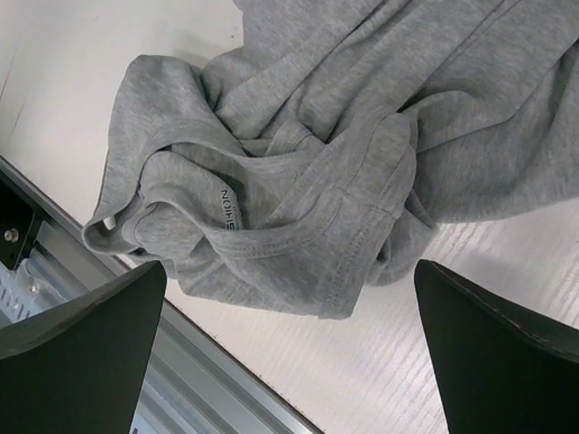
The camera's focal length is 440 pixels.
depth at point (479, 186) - 24 centimetres
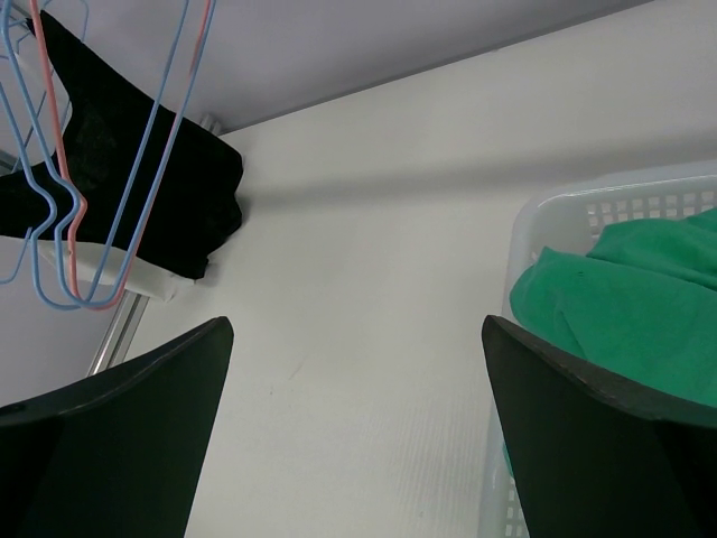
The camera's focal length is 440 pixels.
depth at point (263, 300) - 64 centimetres
